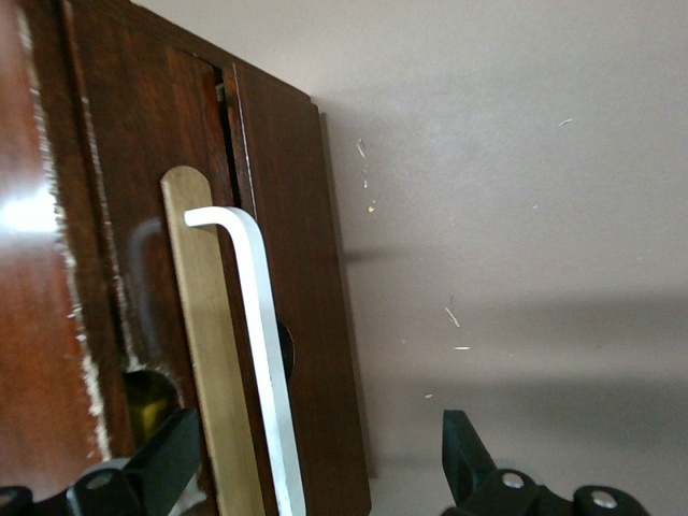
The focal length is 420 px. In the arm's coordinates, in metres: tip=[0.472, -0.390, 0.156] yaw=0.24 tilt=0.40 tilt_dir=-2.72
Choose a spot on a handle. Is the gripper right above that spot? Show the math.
Handle: at (242, 228)
Where the gripper would land: (416, 311)
Gap right in the image ≈ -0.040 m
Gap up in the image ≈ 0.075 m
Image right, in the arm's axes = (cos(yaw), sin(yaw)) = (cos(0.24), sin(0.24)) = (0.971, 0.238)
Image up, in the arm's axes = (-sin(yaw), cos(yaw)) = (-0.238, 0.971)
Move = gap right × image right + gap up × image up = -0.040 × (0.971, 0.238) + 0.075 × (-0.238, 0.971) = (-0.057, 0.063) m
Target = tip + move = (0.472, -0.390) + (-0.057, 0.063) = (0.415, -0.327) m
Length of the move = √((-0.057)² + 0.063²) = 0.085 m
Lined up (within 0.02 m)? 0.085 ≥ 0.02, so no
